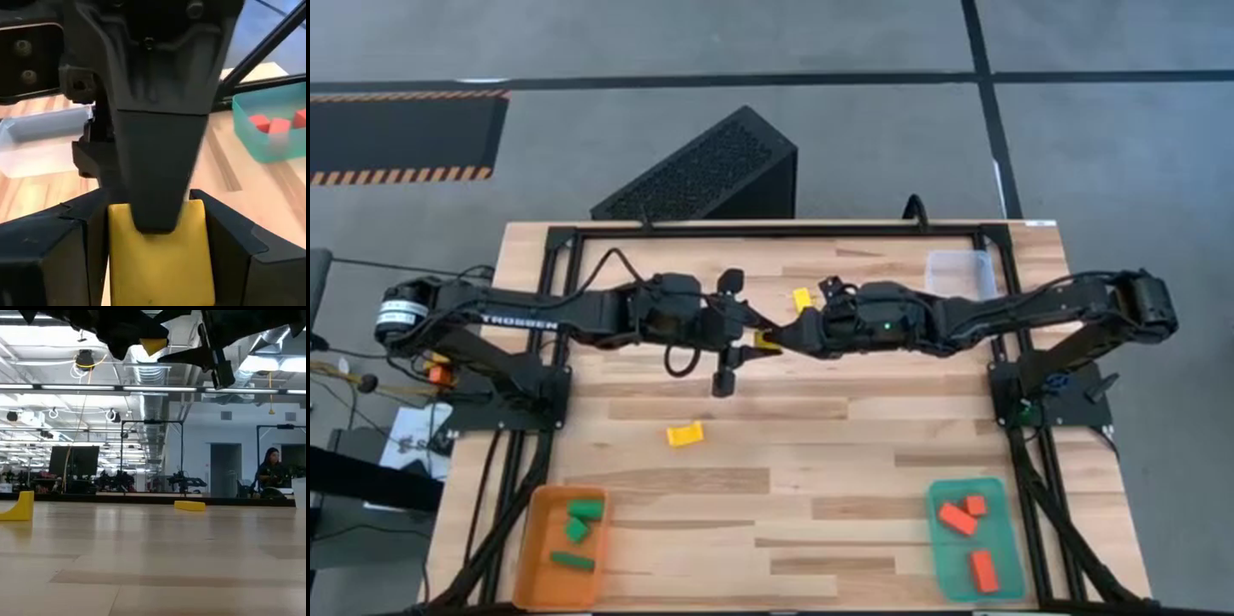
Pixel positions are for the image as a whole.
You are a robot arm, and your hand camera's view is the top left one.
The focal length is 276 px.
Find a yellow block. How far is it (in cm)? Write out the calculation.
Pixel: (159, 254)
Edges: (109, 256), (209, 252)
Apparent span = √((209 - 109)² + (256 - 252)²) = 100 px
Real span ≈ 2.9 cm
Depth = focal length · real span / apparent span = 276 · 2.9 / 100 = 8.0 cm
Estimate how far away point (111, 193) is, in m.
0.102
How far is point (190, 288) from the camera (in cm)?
7.6
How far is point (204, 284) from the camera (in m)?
0.077
